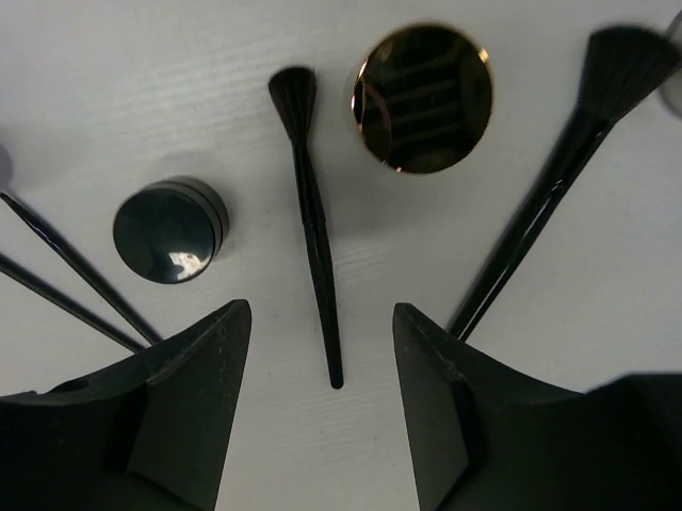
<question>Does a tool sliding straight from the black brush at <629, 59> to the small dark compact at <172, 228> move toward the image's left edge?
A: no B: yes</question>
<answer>B</answer>
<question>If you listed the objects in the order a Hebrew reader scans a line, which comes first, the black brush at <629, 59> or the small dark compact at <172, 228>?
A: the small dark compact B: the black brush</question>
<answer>B</answer>
